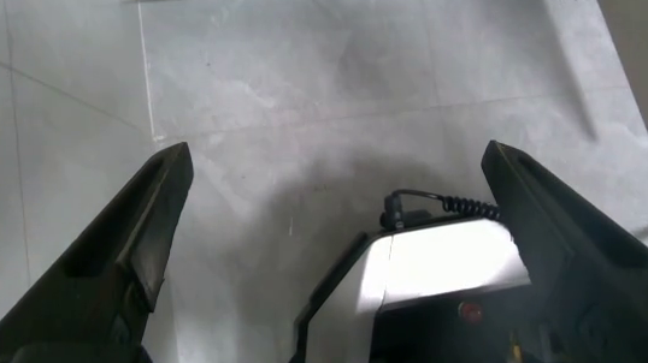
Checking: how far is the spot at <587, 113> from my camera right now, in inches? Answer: 33.0in
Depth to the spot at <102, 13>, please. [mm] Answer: 551mm
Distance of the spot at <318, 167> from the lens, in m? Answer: 0.752m
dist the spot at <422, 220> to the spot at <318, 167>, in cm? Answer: 25.7cm
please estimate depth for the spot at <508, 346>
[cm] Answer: 53.2cm
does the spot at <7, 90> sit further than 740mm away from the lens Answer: no
